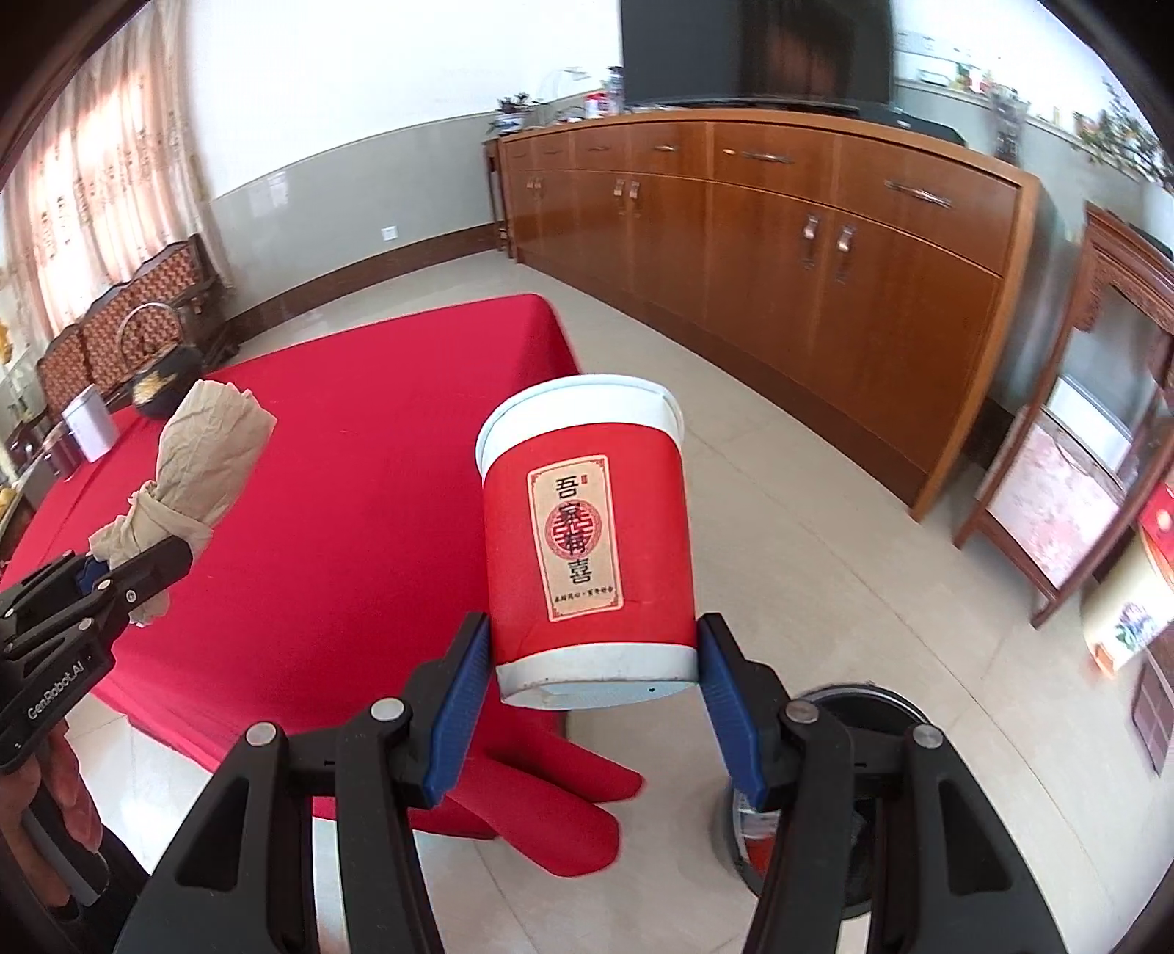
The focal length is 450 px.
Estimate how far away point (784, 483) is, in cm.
91.1
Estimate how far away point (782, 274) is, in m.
0.879
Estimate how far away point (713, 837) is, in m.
0.457
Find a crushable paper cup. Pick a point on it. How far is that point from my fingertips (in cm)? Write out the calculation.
Where the fingertips would meet: pixel (595, 629), depth ≈ 12.9 cm
Crushable paper cup: pixel (577, 459), depth ≈ 10.4 cm
Ahead = object depth - fingertip depth = 10.4 - 12.9 = -2.5 cm
Right of the fingertips ≈ -0.4 cm
Down from the fingertips ≈ -4.7 cm
Distance = √(ahead² + right² + down²) = √((-2.5)² + (-0.4)² + (-4.7)²) = 5.3 cm
